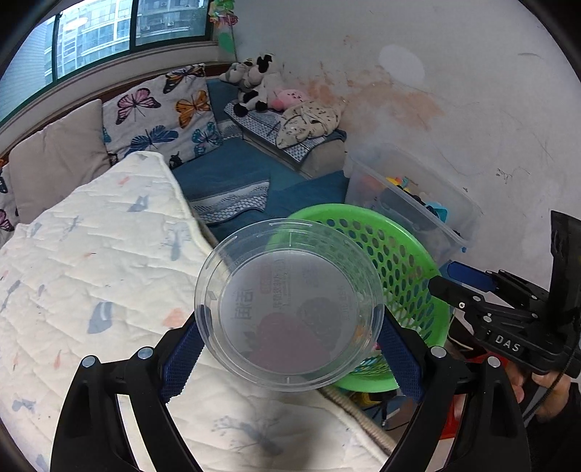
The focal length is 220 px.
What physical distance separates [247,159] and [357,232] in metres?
0.811

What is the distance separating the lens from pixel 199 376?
168mm

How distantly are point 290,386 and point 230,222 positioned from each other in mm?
666

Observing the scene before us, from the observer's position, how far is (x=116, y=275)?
0.705 feet

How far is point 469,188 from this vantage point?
0.587m

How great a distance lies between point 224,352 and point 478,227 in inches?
28.59

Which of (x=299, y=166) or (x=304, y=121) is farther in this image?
(x=299, y=166)

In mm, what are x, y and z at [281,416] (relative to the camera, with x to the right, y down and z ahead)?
(-7, 148, 154)

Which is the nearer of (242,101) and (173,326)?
(173,326)

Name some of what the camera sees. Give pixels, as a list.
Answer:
- green mesh basket (399, 254)
- clear round plastic container (291, 309)

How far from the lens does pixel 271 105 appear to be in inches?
37.35

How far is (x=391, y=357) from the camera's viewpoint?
86mm

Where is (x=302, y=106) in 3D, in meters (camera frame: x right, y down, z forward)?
(0.059, -0.636, 0.868)

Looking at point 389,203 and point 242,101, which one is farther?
point 242,101

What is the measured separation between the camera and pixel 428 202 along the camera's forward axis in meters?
0.708

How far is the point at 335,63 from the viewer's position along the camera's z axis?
0.734 metres

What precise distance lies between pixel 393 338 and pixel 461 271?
0.169 metres

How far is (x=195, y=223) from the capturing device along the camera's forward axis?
0.272m
